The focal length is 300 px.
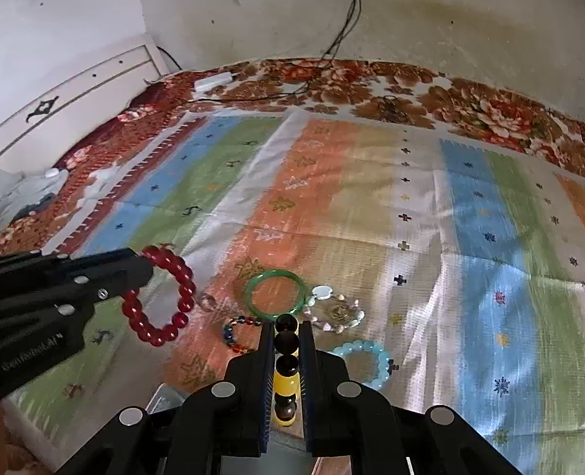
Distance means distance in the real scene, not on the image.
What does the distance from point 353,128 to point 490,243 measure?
0.405 m

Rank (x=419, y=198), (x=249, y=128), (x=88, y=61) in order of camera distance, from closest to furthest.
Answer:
(x=419, y=198), (x=249, y=128), (x=88, y=61)

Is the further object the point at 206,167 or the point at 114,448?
the point at 206,167

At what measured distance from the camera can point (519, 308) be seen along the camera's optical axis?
0.291 metres

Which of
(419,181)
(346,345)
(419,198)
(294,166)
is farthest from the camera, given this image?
(294,166)

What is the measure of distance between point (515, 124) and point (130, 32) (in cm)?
145.0

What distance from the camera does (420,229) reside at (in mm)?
401

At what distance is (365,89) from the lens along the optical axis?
79.9 centimetres

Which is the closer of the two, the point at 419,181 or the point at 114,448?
the point at 114,448

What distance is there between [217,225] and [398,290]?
0.272m

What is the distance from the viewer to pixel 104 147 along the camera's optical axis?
0.719 meters

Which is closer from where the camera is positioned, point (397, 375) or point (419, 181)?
point (397, 375)

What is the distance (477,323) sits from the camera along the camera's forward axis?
0.939 ft

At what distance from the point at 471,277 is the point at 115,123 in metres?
1.049

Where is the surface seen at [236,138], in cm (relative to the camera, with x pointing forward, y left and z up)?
(65.3, 12.8, 22.8)

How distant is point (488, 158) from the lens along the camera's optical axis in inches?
21.92

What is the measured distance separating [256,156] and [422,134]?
38.7 centimetres

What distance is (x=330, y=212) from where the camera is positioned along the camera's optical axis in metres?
0.443

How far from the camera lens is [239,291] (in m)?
0.352

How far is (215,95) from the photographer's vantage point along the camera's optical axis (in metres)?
0.894

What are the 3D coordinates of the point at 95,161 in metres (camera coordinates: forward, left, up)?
(0.668, 0.533, 0.220)

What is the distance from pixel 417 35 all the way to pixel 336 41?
0.892 ft

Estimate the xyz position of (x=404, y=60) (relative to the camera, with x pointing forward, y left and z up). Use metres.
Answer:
(0.820, -0.370, 0.596)
